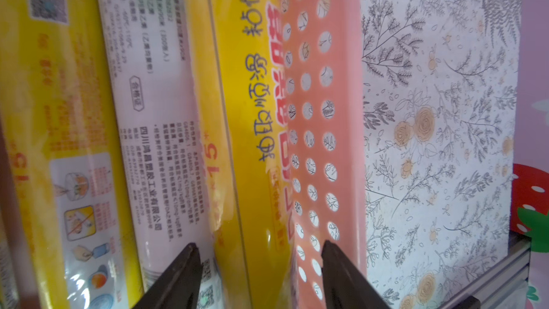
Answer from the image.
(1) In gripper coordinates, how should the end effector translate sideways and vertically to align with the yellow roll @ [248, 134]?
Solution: 7mm left, 50mm up
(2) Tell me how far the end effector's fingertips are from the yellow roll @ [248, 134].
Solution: Around 52mm
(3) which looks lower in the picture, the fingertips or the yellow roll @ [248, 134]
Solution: The fingertips
